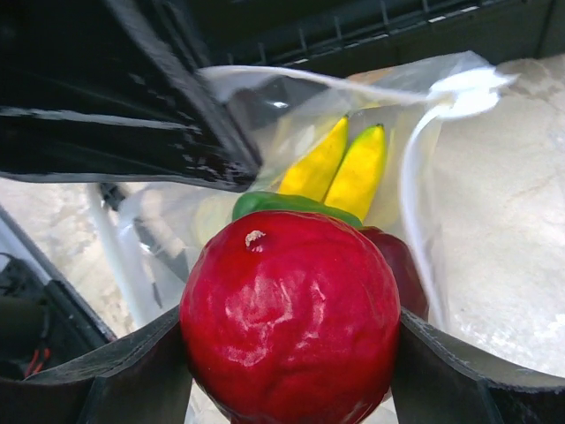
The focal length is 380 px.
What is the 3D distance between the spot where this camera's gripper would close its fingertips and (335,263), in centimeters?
5.6

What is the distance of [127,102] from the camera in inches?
4.14

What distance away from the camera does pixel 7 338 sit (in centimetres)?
37.6

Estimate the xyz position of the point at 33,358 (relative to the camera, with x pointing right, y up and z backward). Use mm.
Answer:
(-260, -152, -405)

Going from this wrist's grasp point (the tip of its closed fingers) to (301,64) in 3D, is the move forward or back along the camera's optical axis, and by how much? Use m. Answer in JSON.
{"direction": "forward", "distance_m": 0.123}

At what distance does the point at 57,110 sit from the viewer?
10.0cm

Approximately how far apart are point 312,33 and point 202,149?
176 millimetres

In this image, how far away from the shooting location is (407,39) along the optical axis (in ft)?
0.83

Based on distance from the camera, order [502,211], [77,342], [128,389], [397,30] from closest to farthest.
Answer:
[128,389], [397,30], [502,211], [77,342]

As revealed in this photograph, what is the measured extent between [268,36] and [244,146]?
0.559ft

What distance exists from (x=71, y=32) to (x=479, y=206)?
0.951ft

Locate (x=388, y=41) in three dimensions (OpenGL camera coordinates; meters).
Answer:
(0.071, 0.113, -0.253)

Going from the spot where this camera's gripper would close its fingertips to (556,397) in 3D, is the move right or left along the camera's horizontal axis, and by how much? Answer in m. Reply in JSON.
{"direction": "right", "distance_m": 0.032}

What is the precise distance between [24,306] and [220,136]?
1.291 feet

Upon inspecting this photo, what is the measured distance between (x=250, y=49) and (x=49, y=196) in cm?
37.0

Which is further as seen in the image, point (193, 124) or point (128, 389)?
point (193, 124)

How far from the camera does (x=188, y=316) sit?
0.342 ft

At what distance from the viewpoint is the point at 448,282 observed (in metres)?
0.28

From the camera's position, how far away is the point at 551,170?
28.1cm

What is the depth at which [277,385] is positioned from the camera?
0.09 m

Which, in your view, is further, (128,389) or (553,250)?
(553,250)

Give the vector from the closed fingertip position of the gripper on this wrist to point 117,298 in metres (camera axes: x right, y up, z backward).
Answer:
(-0.176, -0.053, -0.261)

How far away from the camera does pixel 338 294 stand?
0.09 metres

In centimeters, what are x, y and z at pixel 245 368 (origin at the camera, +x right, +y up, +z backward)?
(-0.9, -3.7, -9.1)

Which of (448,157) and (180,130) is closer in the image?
(180,130)

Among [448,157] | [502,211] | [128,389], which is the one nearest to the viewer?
[128,389]

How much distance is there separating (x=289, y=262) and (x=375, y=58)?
243 millimetres
